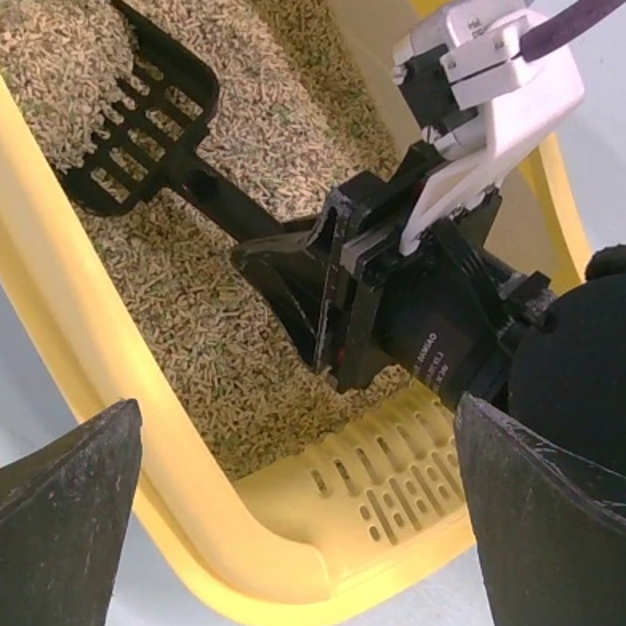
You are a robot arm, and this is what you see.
Distance from the claw tips to the yellow litter box at pixel (301, 545) is estimated at 5 in.
The black slotted scoop at pixel (144, 152) lies to the gripper's left.
